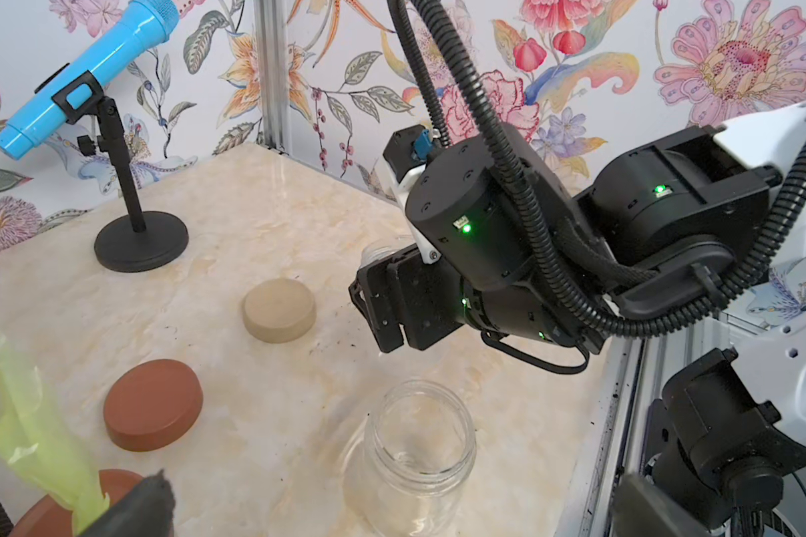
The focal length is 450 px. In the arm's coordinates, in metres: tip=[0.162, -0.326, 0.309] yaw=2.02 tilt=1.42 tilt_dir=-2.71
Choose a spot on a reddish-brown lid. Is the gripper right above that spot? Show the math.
Reddish-brown lid: pixel (153, 407)
Where the gripper would land: below the image
Offset right in the image ≈ -0.192 m
Offset up in the image ≈ 0.209 m
Image right, in the arm's axes = (cos(yaw), sin(yaw)) = (cos(2.02), sin(2.02)) = (-0.434, 0.901)
Image up, in the arm's axes = (-sin(yaw), cos(yaw)) = (-0.901, -0.434)
Move = offset right * image right + offset up * image up = -0.192 * (-0.434, 0.901) + 0.209 * (-0.901, -0.434) = (-0.105, -0.264) m
Goal = tip + move = (0.162, -0.326) + (-0.105, -0.264) = (0.057, -0.590) m
Length of the move = sqrt((-0.105)^2 + (-0.264)^2) = 0.284 m
Lined up (within 0.02 m)? 0.284 >= 0.02, so no
